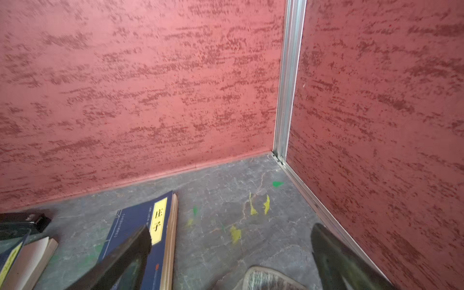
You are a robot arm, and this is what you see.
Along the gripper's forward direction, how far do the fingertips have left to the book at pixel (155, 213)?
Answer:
18.0 centimetres.
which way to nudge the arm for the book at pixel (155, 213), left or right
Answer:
Left.
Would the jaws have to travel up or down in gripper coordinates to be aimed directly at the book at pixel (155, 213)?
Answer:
Down.
